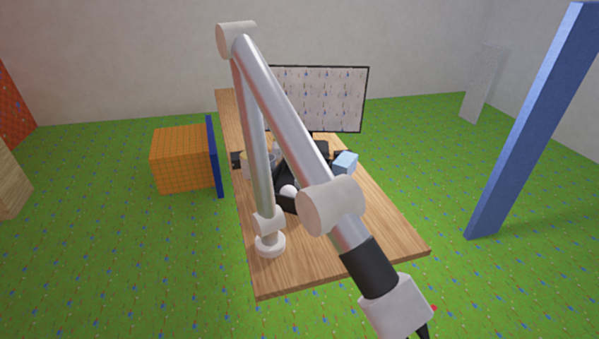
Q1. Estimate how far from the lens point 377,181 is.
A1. 278.2 cm

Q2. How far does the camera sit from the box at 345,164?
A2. 123.3 cm

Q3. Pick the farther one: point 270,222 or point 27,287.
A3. Point 27,287

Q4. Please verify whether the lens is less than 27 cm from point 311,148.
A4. No

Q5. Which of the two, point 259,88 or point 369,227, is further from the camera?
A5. Point 369,227

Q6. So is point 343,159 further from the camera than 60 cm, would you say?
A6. Yes

